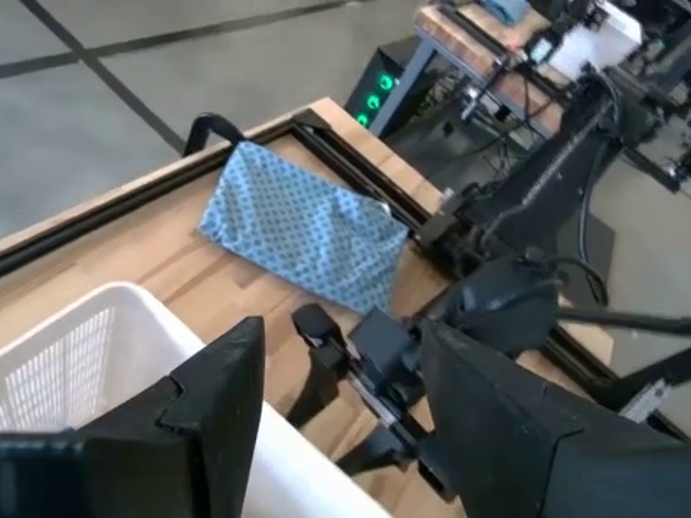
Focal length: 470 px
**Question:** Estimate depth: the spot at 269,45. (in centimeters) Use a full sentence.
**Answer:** In camera coordinates, the spot at 269,45 has a depth of 271.6 centimeters.

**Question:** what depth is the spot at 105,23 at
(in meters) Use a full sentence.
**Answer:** The depth of the spot at 105,23 is 2.147 meters.

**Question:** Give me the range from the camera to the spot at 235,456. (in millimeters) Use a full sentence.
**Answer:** The spot at 235,456 is at a depth of 76 millimeters.

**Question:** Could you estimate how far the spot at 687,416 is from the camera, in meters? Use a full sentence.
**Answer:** The z-distance from the camera to the spot at 687,416 is 2.504 meters.

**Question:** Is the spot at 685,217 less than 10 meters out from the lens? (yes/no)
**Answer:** Yes.

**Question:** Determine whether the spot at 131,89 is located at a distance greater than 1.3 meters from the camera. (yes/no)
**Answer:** Yes.

